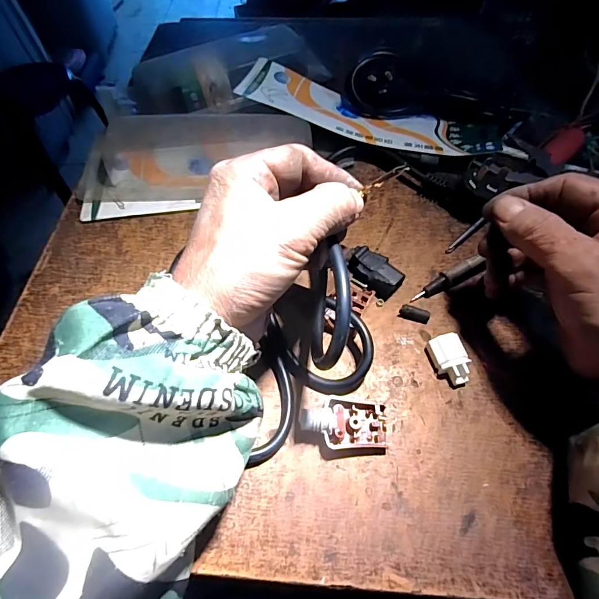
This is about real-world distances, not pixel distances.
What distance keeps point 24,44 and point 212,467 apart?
1956 mm

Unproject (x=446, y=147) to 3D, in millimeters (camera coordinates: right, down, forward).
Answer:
(135, -140, 365)

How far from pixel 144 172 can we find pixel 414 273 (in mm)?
265

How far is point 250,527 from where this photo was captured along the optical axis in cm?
22.6

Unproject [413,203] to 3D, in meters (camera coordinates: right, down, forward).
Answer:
(0.101, -0.085, 0.353)

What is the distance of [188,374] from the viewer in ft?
0.561

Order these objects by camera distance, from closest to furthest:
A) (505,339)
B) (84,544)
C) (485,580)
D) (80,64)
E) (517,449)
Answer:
(84,544)
(485,580)
(517,449)
(505,339)
(80,64)

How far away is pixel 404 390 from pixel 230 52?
1.247 feet

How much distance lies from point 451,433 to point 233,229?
0.609 ft

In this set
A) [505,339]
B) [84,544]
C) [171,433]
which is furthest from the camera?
[505,339]

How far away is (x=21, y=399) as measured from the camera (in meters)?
0.154

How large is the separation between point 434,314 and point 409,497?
5.02 inches

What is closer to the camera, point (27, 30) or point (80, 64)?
point (27, 30)

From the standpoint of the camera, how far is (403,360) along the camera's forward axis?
27.8 centimetres

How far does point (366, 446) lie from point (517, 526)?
0.304 ft

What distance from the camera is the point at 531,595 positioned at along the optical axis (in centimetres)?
20.8

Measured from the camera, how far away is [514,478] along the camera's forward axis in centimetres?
23.8

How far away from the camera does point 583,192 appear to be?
217mm

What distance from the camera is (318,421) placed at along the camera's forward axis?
9.37 inches

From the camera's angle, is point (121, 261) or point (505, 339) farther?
point (121, 261)

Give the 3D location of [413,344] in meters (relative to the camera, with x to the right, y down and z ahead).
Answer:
(0.081, 0.032, 0.284)

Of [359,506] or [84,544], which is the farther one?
[359,506]

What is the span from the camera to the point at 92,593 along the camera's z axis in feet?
0.484
